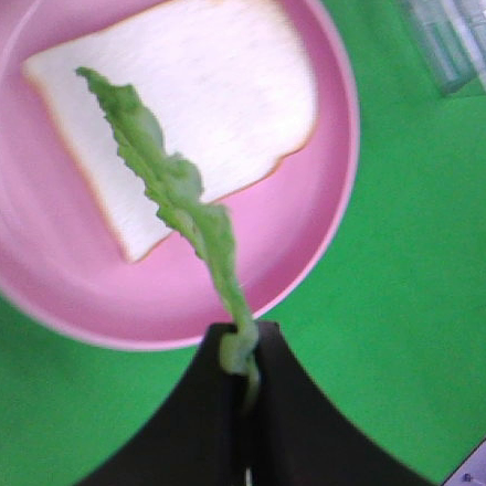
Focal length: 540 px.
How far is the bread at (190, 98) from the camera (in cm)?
28.6
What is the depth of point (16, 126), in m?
0.273
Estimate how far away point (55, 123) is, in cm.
27.5
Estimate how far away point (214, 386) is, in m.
0.090
